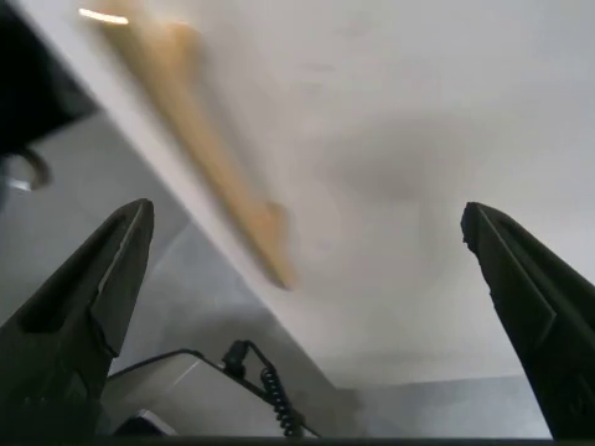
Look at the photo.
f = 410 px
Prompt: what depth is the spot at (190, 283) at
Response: Measured from the camera, the spot at (190, 283) is 87.5 cm away.

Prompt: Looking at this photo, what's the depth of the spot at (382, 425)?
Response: The image puts the spot at (382, 425) at a depth of 64.3 cm.

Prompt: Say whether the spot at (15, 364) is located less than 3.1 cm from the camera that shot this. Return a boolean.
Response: False

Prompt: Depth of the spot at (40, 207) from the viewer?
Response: Looking through the camera, the spot at (40, 207) is about 65.8 cm away.

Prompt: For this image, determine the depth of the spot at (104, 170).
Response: The range from the camera to the spot at (104, 170) is 72.8 cm.

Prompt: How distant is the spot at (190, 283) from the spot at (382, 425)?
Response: Straight-line distance, the spot at (382, 425) to the spot at (190, 283): 47.5 cm.

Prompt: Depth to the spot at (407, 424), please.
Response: In camera coordinates, the spot at (407, 424) has a depth of 63.3 cm.

